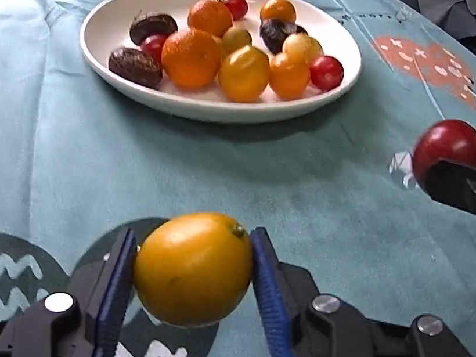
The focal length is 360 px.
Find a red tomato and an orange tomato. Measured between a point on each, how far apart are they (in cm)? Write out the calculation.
Red tomato: pixel (450, 139), depth ≈ 12.1 cm
Orange tomato: pixel (289, 76), depth ≈ 26.4 cm
Difference across the image ≈ 6.1 cm
Depth difference = 26.4 − 12.1 = 14.3 cm
Distance = √(difference across the image² + depth difference²) = √(6.1² + 14.3²) = 15.5 cm
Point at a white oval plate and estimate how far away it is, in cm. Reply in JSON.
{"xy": [105, 29], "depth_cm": 32.4}
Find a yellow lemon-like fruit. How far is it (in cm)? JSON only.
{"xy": [192, 270], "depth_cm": 9.8}
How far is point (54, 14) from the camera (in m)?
0.366
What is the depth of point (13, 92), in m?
0.276
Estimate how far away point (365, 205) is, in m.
0.211
